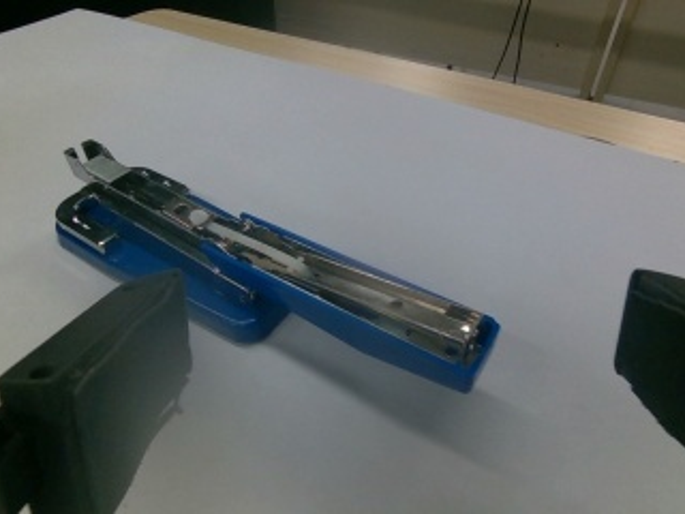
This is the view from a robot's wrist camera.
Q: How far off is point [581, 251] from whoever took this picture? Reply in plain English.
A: 21.7 centimetres from the camera.
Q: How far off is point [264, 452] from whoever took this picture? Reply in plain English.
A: 15.6 centimetres from the camera.
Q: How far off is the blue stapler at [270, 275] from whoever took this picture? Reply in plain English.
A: 17.0 centimetres from the camera.
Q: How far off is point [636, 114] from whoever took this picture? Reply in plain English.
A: 35.5 centimetres from the camera.
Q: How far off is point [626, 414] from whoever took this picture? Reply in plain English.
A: 15.9 centimetres from the camera.
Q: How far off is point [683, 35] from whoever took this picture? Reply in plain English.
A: 109.3 centimetres from the camera.
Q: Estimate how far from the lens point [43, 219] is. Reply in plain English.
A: Looks like 25.2 centimetres.
